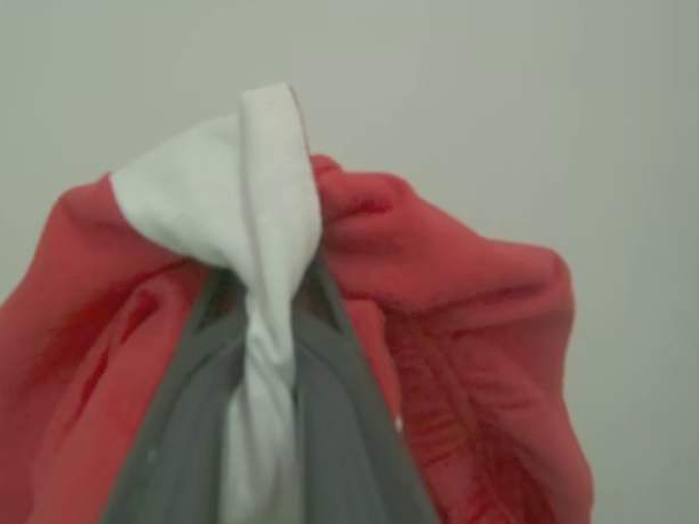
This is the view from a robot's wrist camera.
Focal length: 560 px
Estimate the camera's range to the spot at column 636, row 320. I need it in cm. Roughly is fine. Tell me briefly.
Estimated at 56 cm.
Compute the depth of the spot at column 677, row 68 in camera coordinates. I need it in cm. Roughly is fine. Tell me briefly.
About 53 cm from the camera.
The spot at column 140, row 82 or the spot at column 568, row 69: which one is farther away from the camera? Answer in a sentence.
It would be the spot at column 568, row 69.
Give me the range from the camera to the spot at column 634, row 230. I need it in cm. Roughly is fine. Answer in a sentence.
It's roughly 54 cm from the lens.
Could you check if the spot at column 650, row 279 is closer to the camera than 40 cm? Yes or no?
No.
